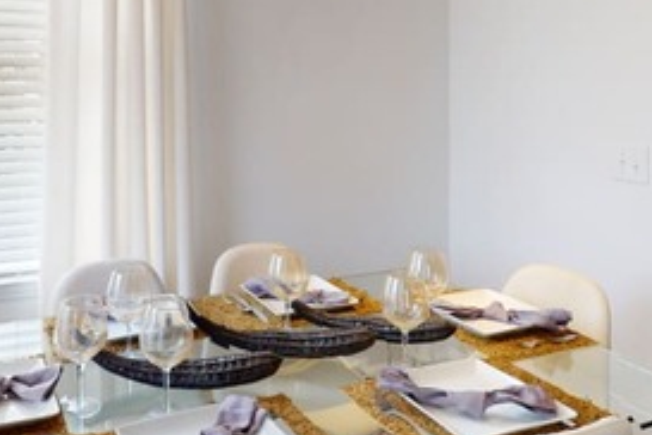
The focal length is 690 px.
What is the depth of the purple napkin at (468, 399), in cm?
133.7
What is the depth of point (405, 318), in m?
1.645
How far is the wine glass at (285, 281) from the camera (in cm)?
192.0
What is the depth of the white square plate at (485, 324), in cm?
199.5
